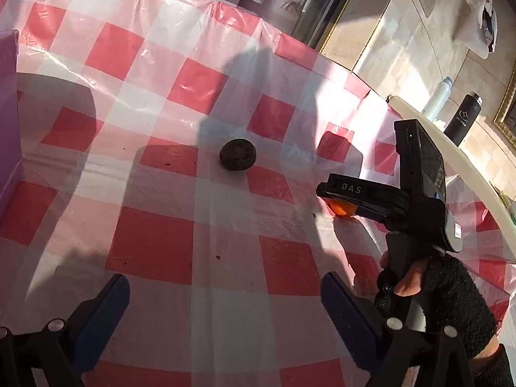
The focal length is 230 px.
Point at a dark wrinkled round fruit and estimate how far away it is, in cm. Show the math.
Location: (237, 153)
Edge pixels: (219, 154), (256, 154)
Size in the image = 256 - 219 = 37 px
Actual size ≈ 3.9 cm
Distance from the camera = focal length · actual size / size in the image = 230 · 3.9 / 37 = 24.2 cm
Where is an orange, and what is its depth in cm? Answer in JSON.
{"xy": [342, 209], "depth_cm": 26.4}
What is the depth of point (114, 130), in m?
0.22
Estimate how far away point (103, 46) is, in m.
0.18
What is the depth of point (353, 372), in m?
0.13
